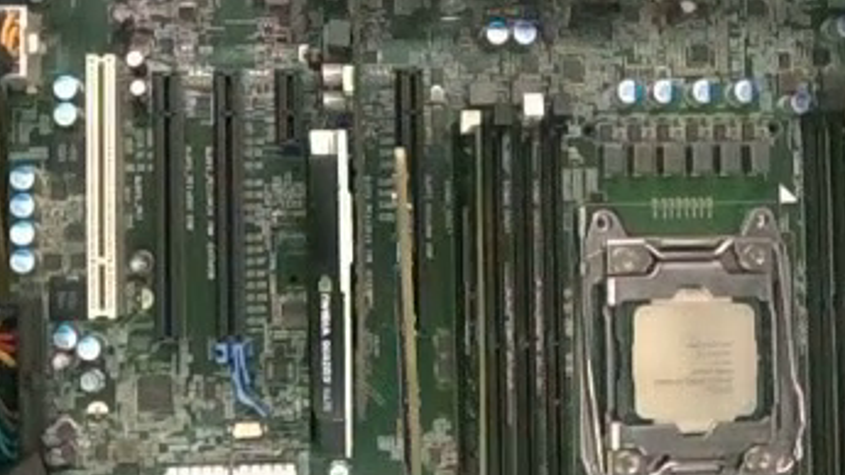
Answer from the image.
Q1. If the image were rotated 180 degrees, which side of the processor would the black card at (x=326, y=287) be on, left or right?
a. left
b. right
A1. b

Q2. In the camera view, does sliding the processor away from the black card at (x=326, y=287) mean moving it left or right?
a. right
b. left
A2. a

